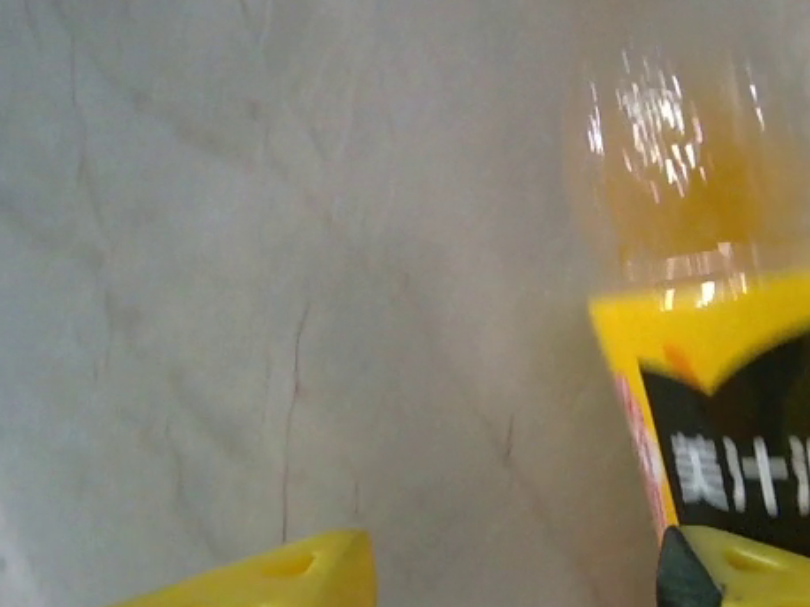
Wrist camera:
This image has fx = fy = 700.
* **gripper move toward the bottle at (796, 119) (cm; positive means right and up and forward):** [5.7, 4.4, 7.5]
